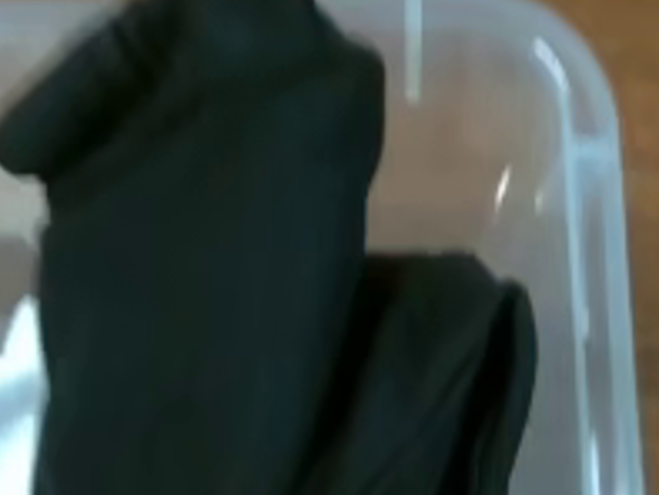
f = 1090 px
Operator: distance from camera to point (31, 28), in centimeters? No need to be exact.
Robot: 19 centimeters
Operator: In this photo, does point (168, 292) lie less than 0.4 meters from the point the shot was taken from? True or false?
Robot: true
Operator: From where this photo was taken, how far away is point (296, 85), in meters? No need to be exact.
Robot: 0.16 meters
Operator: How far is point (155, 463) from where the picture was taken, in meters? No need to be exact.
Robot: 0.15 meters
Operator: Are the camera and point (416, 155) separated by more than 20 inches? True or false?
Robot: false
